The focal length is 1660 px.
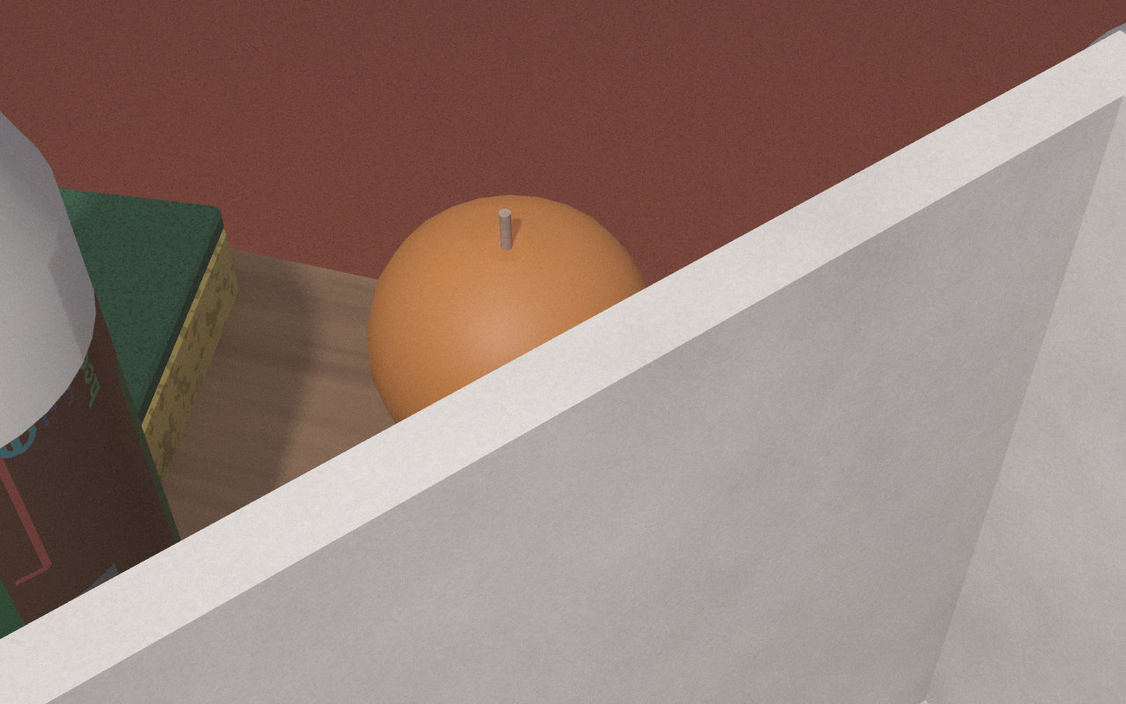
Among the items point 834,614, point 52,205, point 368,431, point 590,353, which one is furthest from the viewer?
point 368,431

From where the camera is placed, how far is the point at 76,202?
1.326 feet

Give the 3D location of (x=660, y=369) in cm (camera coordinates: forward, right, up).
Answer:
(19.2, 1.1, -0.2)

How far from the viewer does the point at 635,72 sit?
1559 millimetres

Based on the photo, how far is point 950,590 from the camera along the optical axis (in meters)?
0.309

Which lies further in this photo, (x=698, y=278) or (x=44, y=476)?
(x=44, y=476)

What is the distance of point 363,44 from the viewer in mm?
1590

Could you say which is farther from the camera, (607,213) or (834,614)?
(607,213)

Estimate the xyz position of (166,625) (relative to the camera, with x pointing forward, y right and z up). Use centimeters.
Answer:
(16.8, -4.0, -2.8)

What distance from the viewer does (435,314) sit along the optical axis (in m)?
0.347

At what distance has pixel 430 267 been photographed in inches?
13.90

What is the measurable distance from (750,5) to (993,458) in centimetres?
139.4

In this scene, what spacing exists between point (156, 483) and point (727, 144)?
1.229m

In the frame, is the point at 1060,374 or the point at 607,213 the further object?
the point at 607,213

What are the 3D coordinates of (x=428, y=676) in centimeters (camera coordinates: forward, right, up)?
(20.7, -1.7, -4.1)

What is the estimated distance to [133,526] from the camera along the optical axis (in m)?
0.293

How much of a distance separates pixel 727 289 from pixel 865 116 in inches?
53.59

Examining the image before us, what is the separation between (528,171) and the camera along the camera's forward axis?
1477 mm

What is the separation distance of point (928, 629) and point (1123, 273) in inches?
4.14

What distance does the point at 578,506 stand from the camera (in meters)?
0.202

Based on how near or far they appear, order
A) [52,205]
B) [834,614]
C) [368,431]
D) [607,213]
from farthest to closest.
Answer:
1. [607,213]
2. [368,431]
3. [834,614]
4. [52,205]

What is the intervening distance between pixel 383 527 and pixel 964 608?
16.9cm
